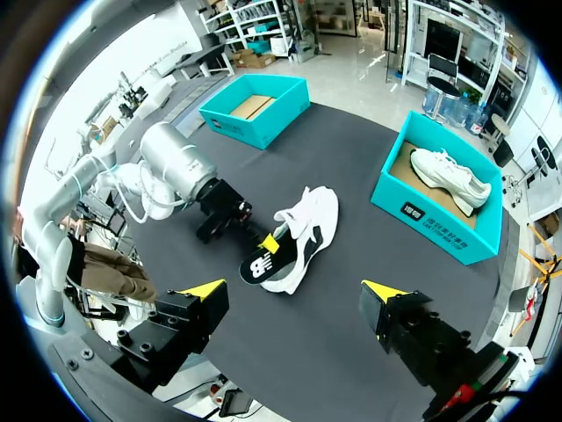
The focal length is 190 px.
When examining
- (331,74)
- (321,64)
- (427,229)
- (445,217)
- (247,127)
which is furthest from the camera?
(321,64)

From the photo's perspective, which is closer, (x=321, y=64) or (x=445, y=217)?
(x=445, y=217)

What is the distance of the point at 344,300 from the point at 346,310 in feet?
0.090

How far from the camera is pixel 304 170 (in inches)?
21.85

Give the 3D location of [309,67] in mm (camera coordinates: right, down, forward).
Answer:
(240, -2427, 2285)

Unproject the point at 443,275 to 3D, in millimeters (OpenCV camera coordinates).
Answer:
(402, 160, 359)

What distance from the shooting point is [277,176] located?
0.565 m

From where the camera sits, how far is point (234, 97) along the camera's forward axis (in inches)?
28.75

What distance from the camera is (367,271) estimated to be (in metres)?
0.415

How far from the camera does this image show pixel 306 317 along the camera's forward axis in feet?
1.315

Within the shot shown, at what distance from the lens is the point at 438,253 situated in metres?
0.384

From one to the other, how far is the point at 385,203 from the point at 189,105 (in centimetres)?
139.3

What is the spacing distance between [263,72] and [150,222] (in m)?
3.142

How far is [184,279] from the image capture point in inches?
19.57

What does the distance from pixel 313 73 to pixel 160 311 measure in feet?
10.073

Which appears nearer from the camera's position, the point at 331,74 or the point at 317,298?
the point at 317,298

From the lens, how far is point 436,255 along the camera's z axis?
1.260ft

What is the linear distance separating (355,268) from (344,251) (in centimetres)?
5.0

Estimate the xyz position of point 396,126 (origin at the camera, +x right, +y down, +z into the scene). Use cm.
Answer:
(104.8, -92.9, 153.2)

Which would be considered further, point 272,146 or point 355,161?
point 272,146

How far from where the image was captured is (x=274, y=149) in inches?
24.07

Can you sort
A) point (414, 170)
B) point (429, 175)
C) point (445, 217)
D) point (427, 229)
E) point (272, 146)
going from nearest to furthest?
point (445, 217) < point (427, 229) < point (429, 175) < point (414, 170) < point (272, 146)

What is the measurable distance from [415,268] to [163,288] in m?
0.794
